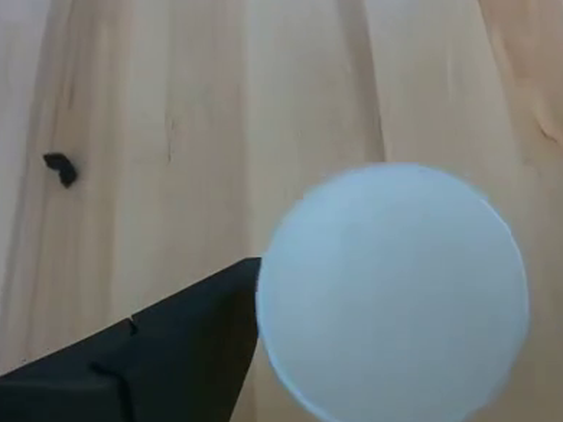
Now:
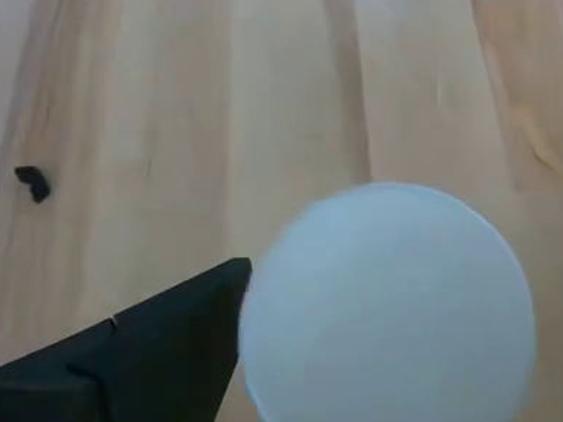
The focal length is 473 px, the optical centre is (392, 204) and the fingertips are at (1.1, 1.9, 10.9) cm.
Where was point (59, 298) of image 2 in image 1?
[92, 286]
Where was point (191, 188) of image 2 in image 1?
[212, 174]
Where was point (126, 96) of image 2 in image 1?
[145, 84]
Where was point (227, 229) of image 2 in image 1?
[248, 214]
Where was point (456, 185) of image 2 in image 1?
[466, 162]
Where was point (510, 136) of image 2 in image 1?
[516, 113]
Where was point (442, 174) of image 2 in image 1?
[452, 151]
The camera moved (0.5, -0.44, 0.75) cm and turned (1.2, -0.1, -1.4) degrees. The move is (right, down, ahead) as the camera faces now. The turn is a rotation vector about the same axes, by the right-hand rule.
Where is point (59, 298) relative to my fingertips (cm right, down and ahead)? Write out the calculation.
In image 1: (92, 286)
Lens distortion: small
Without the rotation = (92, 286) rotated by (-1.2, 0.1, 1.4) degrees = (90, 289)
Disparity in x = 90 - 59 = 31 px
Pixels from centre = 90 - 392 = -302 px
Depth = (focal length · move right - pixels from centre · move ahead) / disparity = (473 · 0.5 - (-302) · 0.75) / 31 = (236.5 - (-226.5)) / 31 = 463 / 31 = 14.9 cm
Right of the camera = (x - centre x) · depth / focal length = (59 - 392) · 14.9 / 473 = -10.5 cm
Down from the camera = (y - centre y) · depth / focal length = (298 - 204) · 14.9 / 473 = 3.0 cm
Offset = (right, down, depth) - fingertips = (-10.5, 3.0, 14.9) - (1.1, 1.9, 10.9) = (-11.6, 1.1, 4.0) cm
If I closed now, would that point be between the fingertips? no
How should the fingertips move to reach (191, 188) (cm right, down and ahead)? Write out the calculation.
In image 1: (212, 174)
Lens distortion: small
Without the rotation = (212, 174) rotated by (-1.2, 0.1, 1.4) degrees = (214, 180)
Disparity in x = 214 - 191 = 23 px
Pixels from centre = 214 - 392 = -178 px
Depth = (focal length · move right - pixels from centre · move ahead) / disparity = (473 · 0.5 - (-178) · 0.75) / 23 = (236.5 - (-133.5)) / 23 = 370 / 23 = 16.1 cm
Right of the camera = (x - centre x) · depth / focal length = (191 - 392) · 16.1 / 473 = -6.8 cm
Down from the camera = (y - centre y) · depth / focal length = (188 - 204) · 16.1 / 473 = -0.5 cm
Offset = (right, down, depth) - fingertips = (-6.8, -0.5, 16.1) - (1.1, 1.9, 10.9) = (-7.9, -2.4, 5.2) cm
If I closed now, would that point be between the fingertips? no
